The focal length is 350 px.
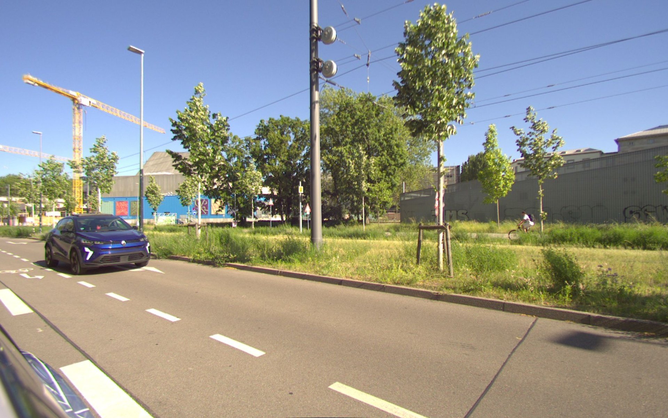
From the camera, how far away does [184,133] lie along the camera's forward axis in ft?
44.5

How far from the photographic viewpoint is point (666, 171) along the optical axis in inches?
904

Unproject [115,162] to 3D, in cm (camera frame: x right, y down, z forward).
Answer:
(-1306, -268, 2126)

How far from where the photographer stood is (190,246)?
11521 mm

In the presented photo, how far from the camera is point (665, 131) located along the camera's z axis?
78914 mm

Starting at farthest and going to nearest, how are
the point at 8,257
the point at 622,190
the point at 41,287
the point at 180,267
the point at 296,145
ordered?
1. the point at 296,145
2. the point at 622,190
3. the point at 8,257
4. the point at 180,267
5. the point at 41,287

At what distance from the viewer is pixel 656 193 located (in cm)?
2757

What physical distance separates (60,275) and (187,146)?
5.71 metres

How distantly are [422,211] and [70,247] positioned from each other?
37514 millimetres

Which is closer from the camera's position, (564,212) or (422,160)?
(564,212)

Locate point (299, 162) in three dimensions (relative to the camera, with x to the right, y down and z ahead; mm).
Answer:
(-4581, -6877, 54059)

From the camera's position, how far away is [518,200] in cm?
3464

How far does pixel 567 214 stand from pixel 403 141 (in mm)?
22627

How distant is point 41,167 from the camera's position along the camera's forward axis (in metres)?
26.4

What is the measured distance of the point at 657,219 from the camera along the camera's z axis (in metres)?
27.5

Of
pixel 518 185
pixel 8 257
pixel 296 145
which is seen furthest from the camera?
pixel 296 145

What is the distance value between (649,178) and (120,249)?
36.6 metres

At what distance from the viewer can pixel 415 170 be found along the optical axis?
51302 mm

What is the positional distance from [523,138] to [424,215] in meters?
25.7

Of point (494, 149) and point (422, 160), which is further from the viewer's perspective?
point (422, 160)

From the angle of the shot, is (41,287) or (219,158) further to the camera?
(219,158)

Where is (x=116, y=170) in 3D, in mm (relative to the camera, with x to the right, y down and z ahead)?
(-13348, -2287, 21816)

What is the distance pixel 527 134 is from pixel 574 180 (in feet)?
66.1
